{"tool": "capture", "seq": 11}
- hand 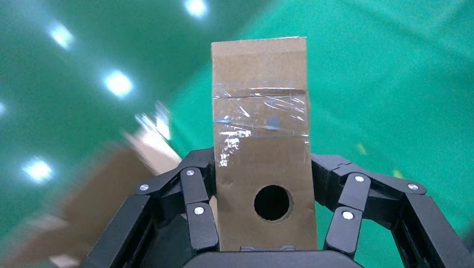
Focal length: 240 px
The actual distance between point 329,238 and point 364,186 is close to 1.4 in.
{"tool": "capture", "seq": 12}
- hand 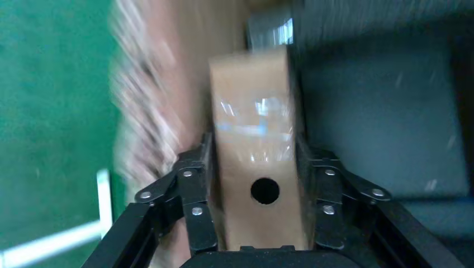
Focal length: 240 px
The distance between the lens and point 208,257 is 2.8 in.
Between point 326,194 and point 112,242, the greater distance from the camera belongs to point 326,194.
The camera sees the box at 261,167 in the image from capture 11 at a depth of 5.0 in.
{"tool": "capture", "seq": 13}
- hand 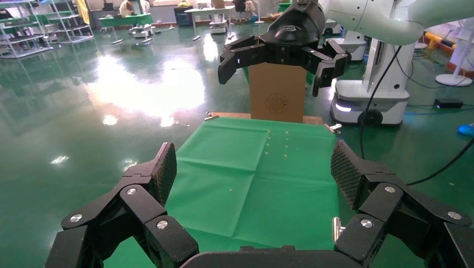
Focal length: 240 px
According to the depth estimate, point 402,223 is 3.9 in from the camera.
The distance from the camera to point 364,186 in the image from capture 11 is 4.0 in.
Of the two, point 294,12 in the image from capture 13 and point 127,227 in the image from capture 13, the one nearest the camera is point 127,227 in the image from capture 13.
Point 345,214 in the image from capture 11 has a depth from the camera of 3.4 in.
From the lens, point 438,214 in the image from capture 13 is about 3.5 in away.
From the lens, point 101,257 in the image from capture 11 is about 2.9 in away.
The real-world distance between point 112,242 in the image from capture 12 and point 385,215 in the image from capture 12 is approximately 3.9 in.
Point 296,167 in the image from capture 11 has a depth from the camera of 4.9 in.
